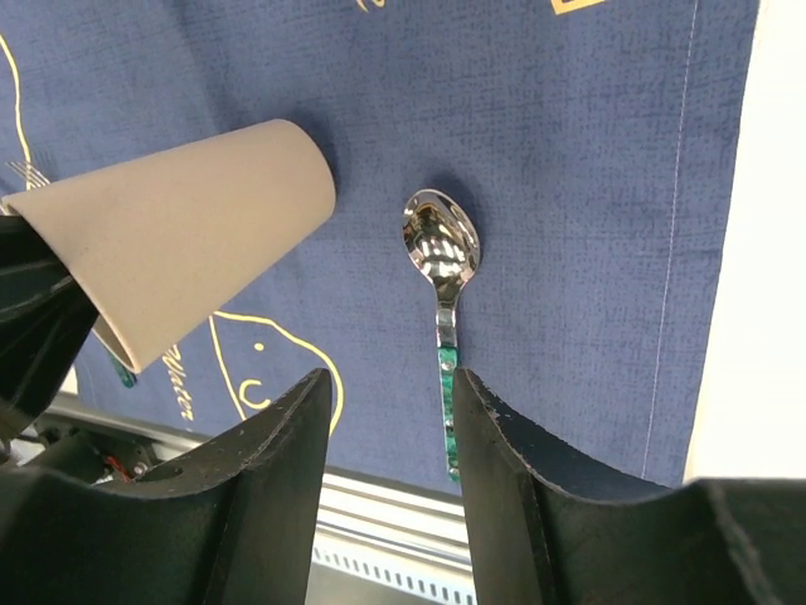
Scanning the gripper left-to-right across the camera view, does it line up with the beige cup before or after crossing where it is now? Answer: before
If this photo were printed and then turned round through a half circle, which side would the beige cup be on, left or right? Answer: right
